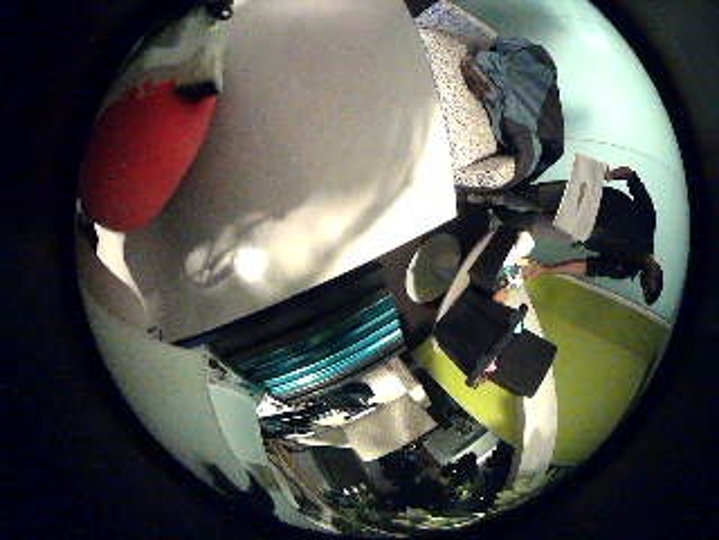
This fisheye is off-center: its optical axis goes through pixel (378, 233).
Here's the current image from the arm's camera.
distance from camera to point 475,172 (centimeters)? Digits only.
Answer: 59.0
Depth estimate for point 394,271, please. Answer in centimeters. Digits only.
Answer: 115.8
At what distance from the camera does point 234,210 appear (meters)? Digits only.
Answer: 0.079
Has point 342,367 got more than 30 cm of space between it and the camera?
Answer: Nope.
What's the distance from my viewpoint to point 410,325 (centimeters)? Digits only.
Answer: 139.9
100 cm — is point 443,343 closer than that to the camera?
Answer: Yep.
